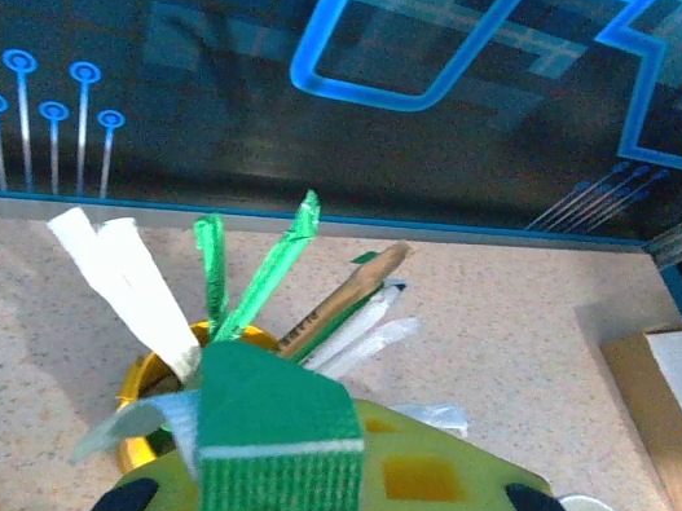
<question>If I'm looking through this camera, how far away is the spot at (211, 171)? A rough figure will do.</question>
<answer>Estimated at 43 cm.</answer>
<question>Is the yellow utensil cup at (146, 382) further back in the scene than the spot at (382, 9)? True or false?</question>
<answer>false</answer>
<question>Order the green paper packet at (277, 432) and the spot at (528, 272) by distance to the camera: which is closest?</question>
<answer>The green paper packet at (277, 432) is the nearer one.</answer>
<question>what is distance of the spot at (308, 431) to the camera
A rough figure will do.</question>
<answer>It's 5 cm away.</answer>
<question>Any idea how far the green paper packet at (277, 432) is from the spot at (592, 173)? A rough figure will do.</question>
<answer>It's about 60 cm.</answer>
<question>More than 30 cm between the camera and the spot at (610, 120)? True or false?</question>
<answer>true</answer>
